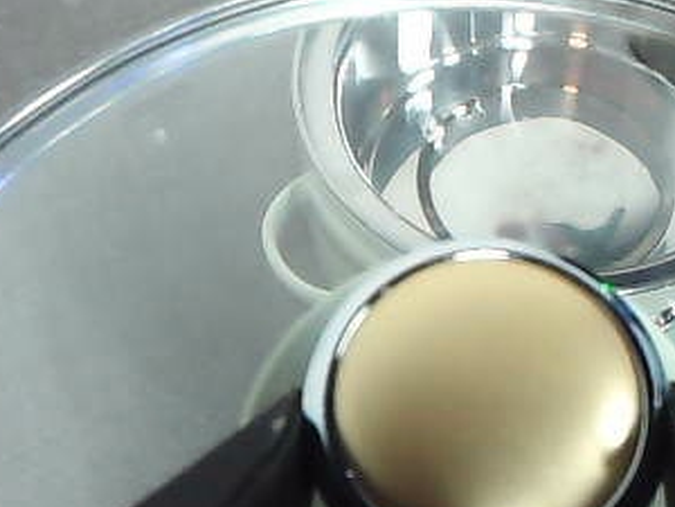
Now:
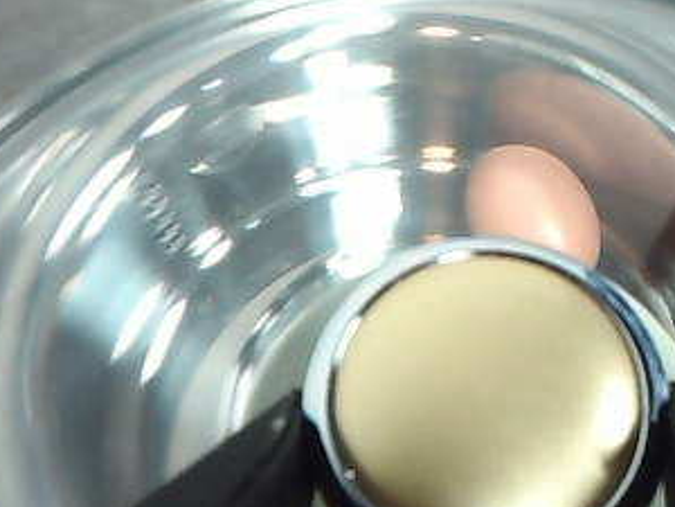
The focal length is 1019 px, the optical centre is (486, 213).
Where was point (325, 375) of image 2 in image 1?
moved
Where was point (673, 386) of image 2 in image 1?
on the gripper
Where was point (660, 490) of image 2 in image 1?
on the gripper
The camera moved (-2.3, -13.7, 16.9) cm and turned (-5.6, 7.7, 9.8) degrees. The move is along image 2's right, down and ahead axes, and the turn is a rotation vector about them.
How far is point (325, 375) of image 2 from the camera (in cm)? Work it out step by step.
Same point in image 1: it moved, so can't triangulate
Depth ~ 12.0 cm
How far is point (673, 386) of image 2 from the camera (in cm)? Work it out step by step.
Same point in image 1: it moves with the camera, so can't triangulate
Depth ~ 13.0 cm
